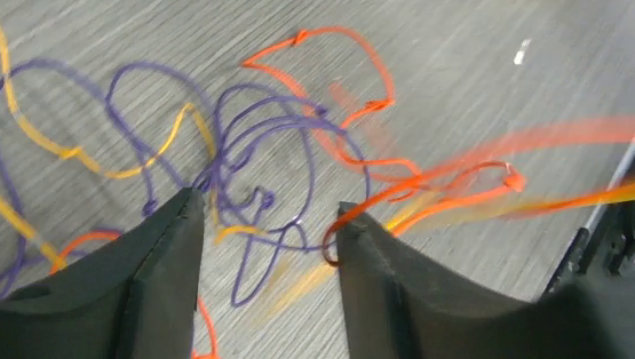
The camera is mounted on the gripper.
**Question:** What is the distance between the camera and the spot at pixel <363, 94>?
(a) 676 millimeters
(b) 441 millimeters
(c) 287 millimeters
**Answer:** (c)

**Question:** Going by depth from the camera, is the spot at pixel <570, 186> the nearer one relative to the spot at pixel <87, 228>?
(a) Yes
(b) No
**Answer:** (b)

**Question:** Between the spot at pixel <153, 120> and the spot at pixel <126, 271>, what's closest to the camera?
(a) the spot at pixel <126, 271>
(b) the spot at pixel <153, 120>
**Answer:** (a)

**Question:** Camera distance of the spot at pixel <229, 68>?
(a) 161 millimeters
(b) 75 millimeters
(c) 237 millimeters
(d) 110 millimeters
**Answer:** (c)

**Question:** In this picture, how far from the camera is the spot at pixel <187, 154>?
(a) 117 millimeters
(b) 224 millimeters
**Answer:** (b)

